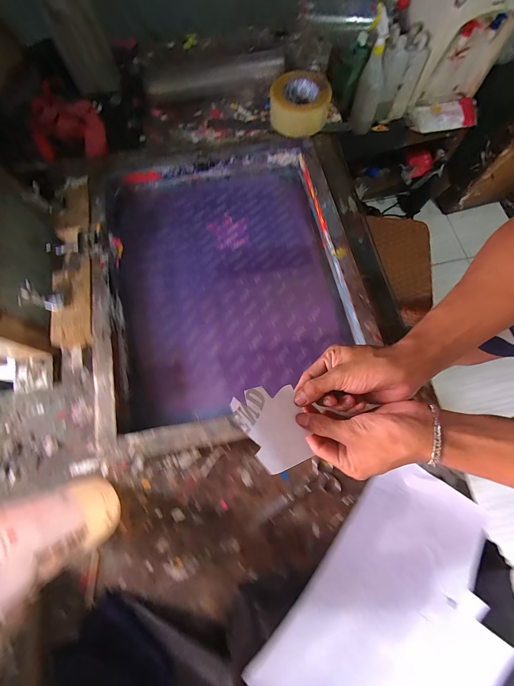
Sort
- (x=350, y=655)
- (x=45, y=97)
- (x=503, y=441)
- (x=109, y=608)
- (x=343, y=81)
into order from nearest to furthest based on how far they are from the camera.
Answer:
1. (x=503, y=441)
2. (x=350, y=655)
3. (x=109, y=608)
4. (x=45, y=97)
5. (x=343, y=81)

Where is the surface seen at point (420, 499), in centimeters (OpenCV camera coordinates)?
(21.9, 20.9, 36.1)

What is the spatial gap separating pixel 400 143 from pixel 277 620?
138.9 centimetres

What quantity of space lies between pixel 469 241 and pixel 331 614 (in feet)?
4.706

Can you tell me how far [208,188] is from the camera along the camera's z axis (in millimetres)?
545

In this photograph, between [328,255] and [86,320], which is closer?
[86,320]

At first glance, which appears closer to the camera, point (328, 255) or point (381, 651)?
point (381, 651)

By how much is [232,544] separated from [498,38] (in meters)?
1.547

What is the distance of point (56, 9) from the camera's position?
0.446m

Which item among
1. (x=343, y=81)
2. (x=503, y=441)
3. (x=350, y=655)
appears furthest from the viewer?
(x=343, y=81)

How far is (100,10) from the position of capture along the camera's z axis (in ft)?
1.754

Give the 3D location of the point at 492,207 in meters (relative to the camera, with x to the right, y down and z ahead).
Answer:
(1.029, -0.590, 1.178)

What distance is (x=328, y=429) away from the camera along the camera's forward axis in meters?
0.268

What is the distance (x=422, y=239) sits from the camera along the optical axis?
703mm

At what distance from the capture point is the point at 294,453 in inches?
10.45

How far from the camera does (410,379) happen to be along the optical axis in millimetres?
269

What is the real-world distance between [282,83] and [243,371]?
1.985 feet

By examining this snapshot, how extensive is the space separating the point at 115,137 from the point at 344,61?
0.740m

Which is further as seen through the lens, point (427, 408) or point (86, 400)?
point (86, 400)

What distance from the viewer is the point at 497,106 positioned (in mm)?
990

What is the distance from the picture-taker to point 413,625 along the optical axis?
306 millimetres

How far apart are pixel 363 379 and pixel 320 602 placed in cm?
26.7

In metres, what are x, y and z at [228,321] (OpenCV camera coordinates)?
(-0.050, -0.037, 0.479)
